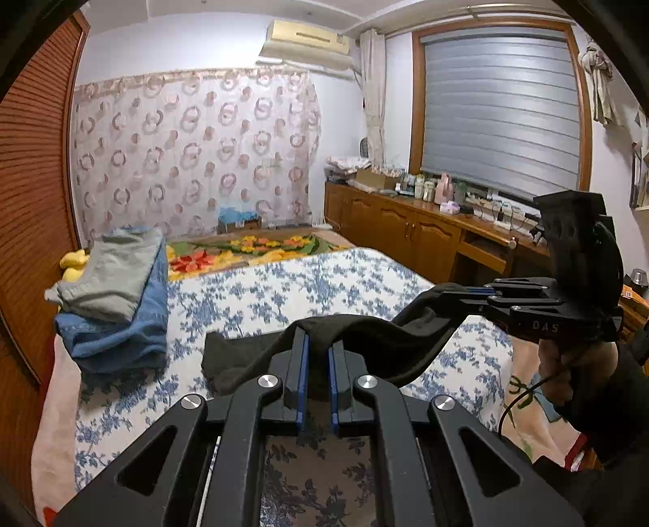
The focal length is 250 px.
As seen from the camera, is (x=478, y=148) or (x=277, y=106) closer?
(x=478, y=148)

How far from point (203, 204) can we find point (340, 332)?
2097 mm

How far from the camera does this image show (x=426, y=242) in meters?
1.473

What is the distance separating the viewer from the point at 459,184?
4.856 ft

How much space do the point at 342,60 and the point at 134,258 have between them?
2398 millimetres

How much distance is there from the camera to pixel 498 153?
1.223m

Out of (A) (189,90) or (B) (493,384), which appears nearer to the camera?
(B) (493,384)

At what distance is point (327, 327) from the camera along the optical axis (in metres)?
0.109

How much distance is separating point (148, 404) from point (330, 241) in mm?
1340

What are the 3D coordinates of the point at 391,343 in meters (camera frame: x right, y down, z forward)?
(0.041, 0.040, 0.134)

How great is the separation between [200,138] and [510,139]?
7.440 feet

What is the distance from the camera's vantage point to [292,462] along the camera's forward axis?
0.602 ft

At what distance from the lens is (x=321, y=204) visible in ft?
7.888

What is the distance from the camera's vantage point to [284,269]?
528mm

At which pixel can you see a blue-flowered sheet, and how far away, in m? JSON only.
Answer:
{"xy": [284, 292], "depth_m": 0.452}

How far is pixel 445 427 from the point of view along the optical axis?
5.3 cm

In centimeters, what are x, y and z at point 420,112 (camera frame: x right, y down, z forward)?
(84.2, -131.5, 163.3)

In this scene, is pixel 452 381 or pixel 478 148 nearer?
pixel 452 381

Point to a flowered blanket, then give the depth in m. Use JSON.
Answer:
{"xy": [243, 251], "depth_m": 1.268}
